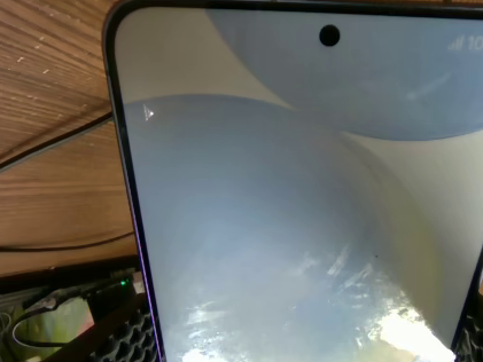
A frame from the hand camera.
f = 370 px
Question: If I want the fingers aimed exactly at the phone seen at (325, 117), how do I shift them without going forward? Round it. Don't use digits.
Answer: right by one centimetre, then up by five centimetres

